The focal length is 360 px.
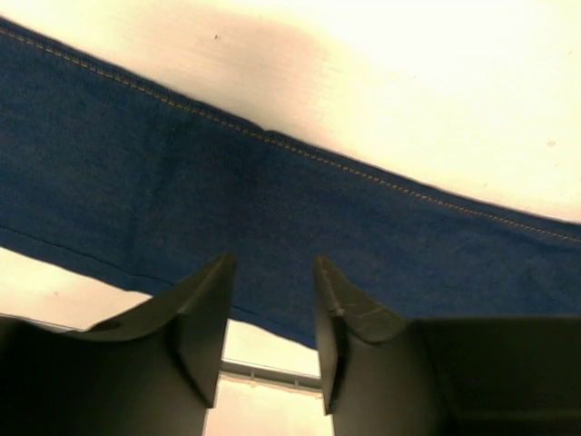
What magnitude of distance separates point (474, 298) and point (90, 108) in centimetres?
32.4

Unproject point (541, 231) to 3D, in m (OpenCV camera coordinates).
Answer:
(0.188, 0.007, 0.257)

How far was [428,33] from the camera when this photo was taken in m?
0.184

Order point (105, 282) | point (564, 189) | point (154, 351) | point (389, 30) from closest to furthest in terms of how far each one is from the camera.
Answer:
point (154, 351) → point (389, 30) → point (564, 189) → point (105, 282)

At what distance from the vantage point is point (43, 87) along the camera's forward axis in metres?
0.203

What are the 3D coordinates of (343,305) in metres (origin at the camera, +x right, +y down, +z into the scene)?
(0.015, 0.021, 0.089)

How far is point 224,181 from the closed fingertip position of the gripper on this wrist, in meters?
0.105

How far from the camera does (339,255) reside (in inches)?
10.94

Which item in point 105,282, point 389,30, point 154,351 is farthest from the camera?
point 105,282

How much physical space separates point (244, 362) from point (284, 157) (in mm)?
245

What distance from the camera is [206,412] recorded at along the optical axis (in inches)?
3.96

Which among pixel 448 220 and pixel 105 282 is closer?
pixel 448 220

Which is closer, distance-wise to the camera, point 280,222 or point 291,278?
point 280,222

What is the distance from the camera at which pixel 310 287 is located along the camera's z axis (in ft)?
0.985

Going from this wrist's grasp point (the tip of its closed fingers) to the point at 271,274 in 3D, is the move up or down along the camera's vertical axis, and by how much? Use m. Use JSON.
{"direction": "down", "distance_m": 0.027}

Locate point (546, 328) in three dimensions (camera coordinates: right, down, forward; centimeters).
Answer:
(2.5, 1.0, 3.3)

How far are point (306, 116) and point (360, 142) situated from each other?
38mm

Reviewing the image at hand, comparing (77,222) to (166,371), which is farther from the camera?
(77,222)

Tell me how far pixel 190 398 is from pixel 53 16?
201 millimetres

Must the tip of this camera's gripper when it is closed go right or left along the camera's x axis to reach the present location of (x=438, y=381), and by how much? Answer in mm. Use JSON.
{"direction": "right", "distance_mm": 19}

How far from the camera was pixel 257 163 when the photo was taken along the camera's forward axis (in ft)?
0.756

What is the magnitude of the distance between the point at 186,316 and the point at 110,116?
0.176m

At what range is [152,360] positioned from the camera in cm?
6.1

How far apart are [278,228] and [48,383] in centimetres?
22.4

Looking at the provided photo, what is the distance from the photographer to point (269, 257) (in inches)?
11.03

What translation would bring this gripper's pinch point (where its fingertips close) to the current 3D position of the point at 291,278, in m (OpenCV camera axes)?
(0.012, 0.030, 0.144)

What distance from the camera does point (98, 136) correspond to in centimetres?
22.0
